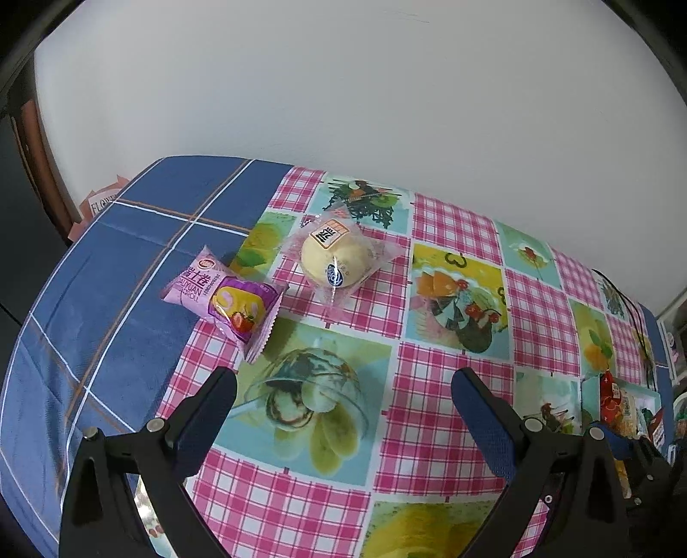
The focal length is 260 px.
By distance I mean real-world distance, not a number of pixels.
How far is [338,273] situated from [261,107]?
0.30m

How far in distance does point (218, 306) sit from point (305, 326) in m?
0.07

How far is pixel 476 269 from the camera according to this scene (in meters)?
0.27

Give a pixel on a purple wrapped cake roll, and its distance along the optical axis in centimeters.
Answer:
(223, 296), 17.5 centimeters

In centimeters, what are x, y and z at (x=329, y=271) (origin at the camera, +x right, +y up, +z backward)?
(-1.0, 1.8, -19.8)

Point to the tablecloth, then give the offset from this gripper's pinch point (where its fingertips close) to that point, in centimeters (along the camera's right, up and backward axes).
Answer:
(438, 434), offset (7.5, -7.4, -4.5)

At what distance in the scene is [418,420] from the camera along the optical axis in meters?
0.18

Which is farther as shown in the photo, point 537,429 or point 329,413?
point 329,413

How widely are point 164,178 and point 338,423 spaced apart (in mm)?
423

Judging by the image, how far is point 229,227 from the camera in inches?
10.58

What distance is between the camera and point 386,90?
25.7 cm

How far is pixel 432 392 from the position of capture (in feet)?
0.64

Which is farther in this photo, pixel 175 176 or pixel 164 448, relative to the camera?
pixel 175 176

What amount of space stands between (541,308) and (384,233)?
0.701 feet

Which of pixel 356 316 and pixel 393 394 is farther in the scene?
pixel 356 316

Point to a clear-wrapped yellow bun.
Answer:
(337, 260)

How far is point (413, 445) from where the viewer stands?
0.558 ft

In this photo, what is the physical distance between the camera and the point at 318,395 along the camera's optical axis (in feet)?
0.61

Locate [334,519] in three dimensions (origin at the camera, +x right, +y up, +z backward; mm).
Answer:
(-6, -154, -133)

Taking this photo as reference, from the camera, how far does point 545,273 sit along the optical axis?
0.29m
